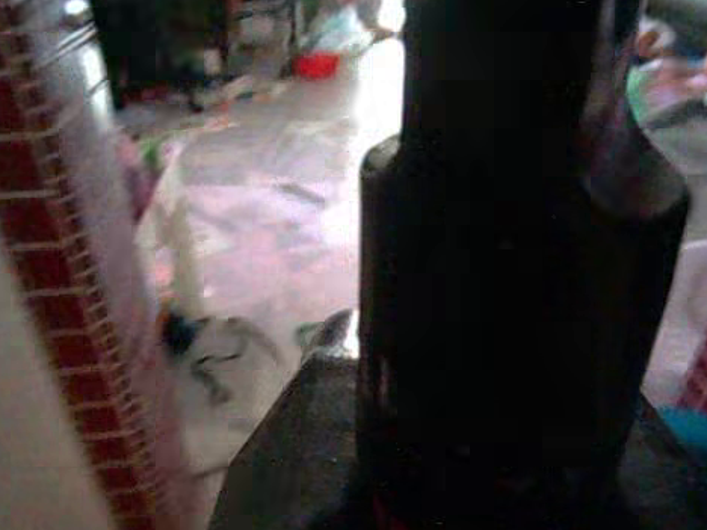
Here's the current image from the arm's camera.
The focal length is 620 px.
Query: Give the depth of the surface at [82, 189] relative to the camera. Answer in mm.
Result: Maybe 584 mm.
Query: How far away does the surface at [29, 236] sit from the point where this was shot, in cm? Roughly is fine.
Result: The surface at [29, 236] sits about 57 cm away.
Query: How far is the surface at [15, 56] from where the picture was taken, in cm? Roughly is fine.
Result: I'd say 49 cm.
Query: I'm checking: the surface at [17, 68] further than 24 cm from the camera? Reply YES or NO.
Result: YES.
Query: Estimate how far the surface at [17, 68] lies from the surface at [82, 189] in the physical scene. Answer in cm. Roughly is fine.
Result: Around 12 cm, point to point.
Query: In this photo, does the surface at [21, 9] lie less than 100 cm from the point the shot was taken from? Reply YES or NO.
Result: YES.
